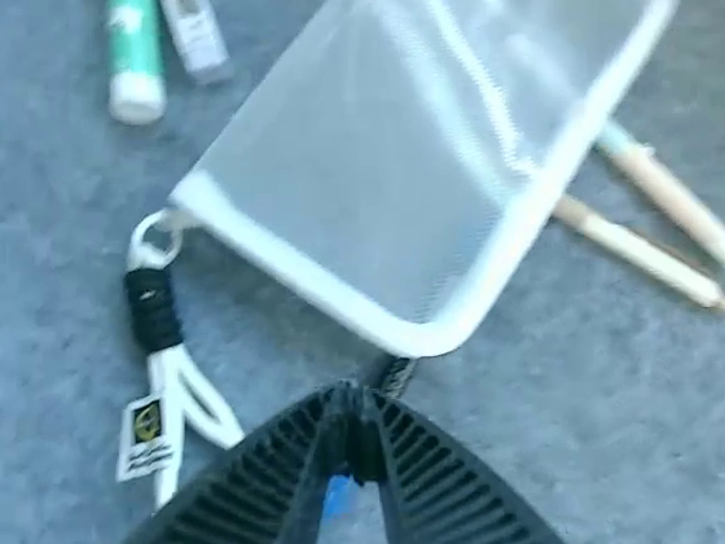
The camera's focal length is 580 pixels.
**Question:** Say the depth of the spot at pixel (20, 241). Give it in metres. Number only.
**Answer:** 0.235

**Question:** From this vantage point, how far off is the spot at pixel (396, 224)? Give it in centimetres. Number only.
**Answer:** 24.4

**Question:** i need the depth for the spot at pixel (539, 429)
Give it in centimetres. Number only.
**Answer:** 23.1

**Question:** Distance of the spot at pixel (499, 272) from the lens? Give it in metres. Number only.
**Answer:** 0.214

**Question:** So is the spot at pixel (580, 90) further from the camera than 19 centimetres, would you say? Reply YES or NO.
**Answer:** YES

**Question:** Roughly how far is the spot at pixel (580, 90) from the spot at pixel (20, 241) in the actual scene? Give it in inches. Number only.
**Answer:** 9.6

